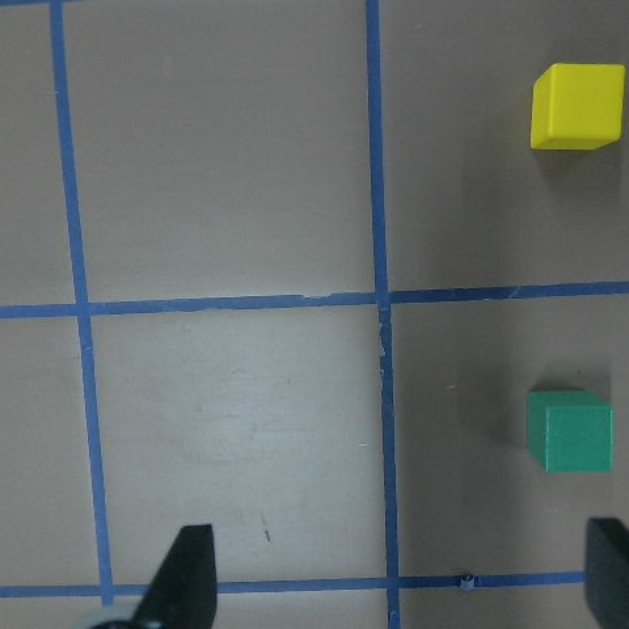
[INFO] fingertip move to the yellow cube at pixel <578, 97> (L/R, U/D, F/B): 5.7 inches right; 7.1 inches up; 10.7 inches forward
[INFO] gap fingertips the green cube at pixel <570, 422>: 12.6 inches
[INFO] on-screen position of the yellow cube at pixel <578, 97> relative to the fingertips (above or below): above
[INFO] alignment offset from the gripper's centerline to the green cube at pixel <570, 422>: 5.9 inches right; 2.0 inches down
